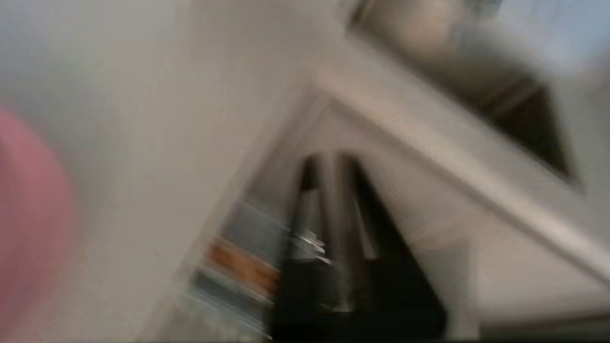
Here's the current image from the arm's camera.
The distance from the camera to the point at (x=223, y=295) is 51.5 centimetres.
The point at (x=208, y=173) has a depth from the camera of 25.9 centimetres.
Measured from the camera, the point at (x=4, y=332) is 17.2 centimetres away.
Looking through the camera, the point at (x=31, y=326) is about 17.7 centimetres away.
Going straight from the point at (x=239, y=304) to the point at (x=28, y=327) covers 36.9 centimetres.
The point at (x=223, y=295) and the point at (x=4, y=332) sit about 36.3 centimetres from each other.
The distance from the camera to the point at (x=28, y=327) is 17.6 centimetres.
